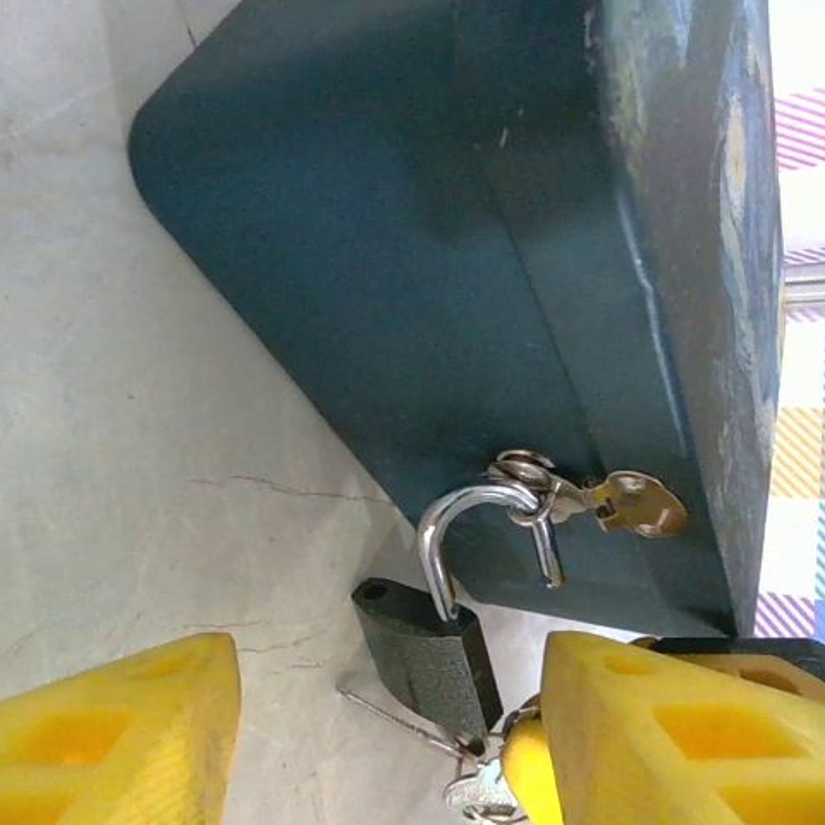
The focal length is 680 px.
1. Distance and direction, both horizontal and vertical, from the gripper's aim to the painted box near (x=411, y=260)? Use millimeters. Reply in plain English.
It needs 3 millimetres to the right and 51 millimetres up.
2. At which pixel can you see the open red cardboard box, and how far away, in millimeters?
I don't see an open red cardboard box.
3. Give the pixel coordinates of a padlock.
(x=427, y=648)
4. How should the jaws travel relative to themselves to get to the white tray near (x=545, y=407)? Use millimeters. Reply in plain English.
I don't see any white tray in this image.
